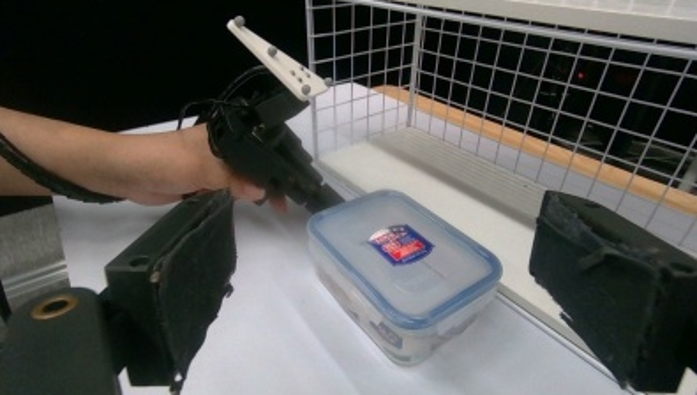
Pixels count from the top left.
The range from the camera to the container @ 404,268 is 24.1 cm.
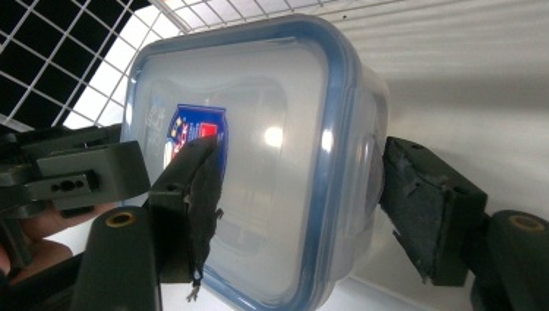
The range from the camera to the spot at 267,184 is 8.2 cm.
